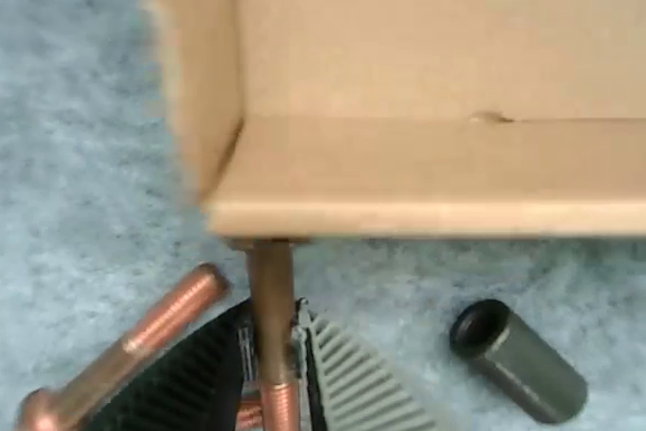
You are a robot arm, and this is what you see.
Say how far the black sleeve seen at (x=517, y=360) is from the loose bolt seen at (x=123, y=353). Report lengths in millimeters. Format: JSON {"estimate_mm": 100}
